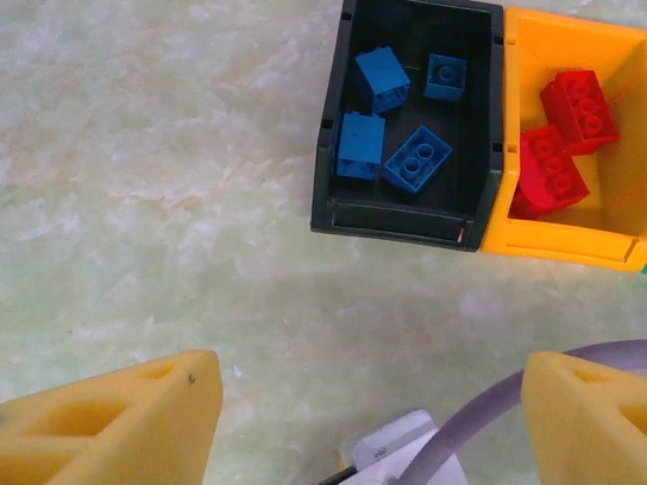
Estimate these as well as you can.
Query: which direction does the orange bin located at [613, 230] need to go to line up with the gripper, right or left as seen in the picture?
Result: left
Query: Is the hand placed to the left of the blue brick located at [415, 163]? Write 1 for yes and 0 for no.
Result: 1
